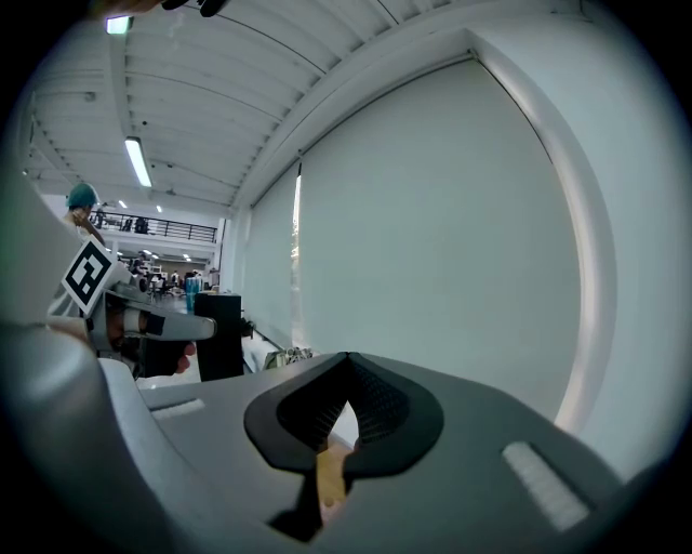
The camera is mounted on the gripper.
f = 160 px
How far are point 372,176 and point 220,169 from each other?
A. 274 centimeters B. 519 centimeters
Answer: A.
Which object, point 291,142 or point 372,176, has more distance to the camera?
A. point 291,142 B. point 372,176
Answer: A.
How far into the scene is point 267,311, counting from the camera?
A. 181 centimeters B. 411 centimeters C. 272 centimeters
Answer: A.
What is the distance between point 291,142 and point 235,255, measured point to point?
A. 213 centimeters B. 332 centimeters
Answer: A.
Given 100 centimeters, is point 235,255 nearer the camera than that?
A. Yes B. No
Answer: B.
